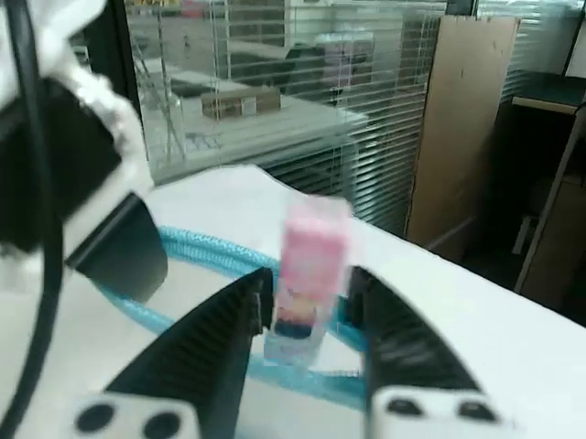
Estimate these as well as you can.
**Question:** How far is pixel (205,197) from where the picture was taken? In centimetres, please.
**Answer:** 60.5

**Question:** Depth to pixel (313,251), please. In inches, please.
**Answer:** 4.8

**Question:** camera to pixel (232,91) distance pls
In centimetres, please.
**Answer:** 80.2

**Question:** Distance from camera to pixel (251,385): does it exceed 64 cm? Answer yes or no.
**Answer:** No.

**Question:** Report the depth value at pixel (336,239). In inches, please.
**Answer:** 4.6

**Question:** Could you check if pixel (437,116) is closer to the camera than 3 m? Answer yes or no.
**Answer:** Yes.

